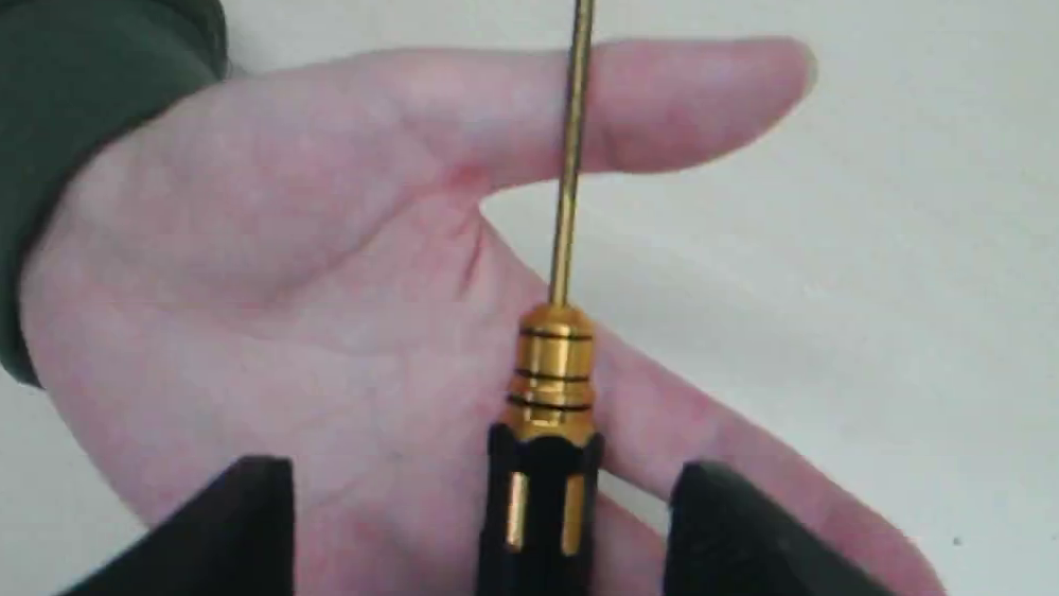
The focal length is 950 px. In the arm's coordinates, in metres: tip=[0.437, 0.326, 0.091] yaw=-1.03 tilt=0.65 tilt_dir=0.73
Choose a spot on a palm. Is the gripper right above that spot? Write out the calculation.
Palm: pixel (313, 281)
Going straight down, the gripper lands at: (494, 534)
Gap right in the picture ≈ -0.028 m
Gap up in the picture ≈ 0.038 m
Picture right, in the arm's axes = (cos(yaw), sin(yaw)) = (cos(-1.03), sin(-1.03)) = (0.515, -0.857)
Picture up, in the arm's axes = (-sin(yaw), cos(yaw)) = (0.857, 0.515)
Move = gap right × picture right + gap up × picture up = -0.028 × (0.515, -0.857) + 0.038 × (0.857, 0.515) = (0.018, 0.044) m
New position = tip + move = (0.437, 0.326) + (0.018, 0.044) = (0.455, 0.370) m
Distance to move = √(0.018² + 0.044²) = 0.048 m
Lined up (within 0.02 m)? 0.048 ≥ 0.02, so no
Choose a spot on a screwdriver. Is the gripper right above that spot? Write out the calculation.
Screwdriver: pixel (541, 558)
Going straight down, the gripper lands at: (494, 534)
Gap right in the picture ≈ 0.007 m
Gap up in the picture ≈ -0.003 m
Picture right, in the arm's axes = (cos(yaw), sin(yaw)) = (cos(-1.03), sin(-1.03)) = (0.515, -0.857)
Picture up, in the arm's axes = (-sin(yaw), cos(yaw)) = (0.857, 0.515)
Move = gap right × picture right + gap up × picture up = 0.007 × (0.515, -0.857) + (-0.003) × (0.857, 0.515) = (0.001, -0.008) m
New position = tip + move = (0.437, 0.326) + (0.001, -0.008) = (0.438, 0.318) m
Distance to move = √(0.001² + (-0.008)²) = 0.008 m
Lined up (within 0.02 m)? 0.008 < 0.02, so yes
